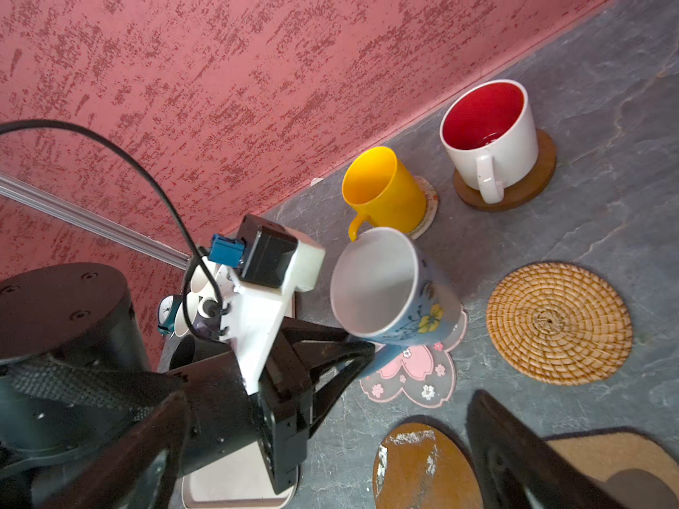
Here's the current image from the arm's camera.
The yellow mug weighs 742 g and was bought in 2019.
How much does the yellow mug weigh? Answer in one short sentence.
The yellow mug weighs 742 g.
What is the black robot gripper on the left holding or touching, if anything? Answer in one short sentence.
It is gripping a light blue mug with a floral pattern.
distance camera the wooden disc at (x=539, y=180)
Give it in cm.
That's 32.7 centimeters.
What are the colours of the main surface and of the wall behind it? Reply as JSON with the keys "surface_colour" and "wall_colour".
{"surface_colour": "grey", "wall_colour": "pink"}
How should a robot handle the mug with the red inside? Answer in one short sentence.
Grip it gently but firmly by the handle or body, and keep it upright so it doesn't fall and break.
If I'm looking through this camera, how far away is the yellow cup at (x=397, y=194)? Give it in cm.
Close to 34.7 centimeters.
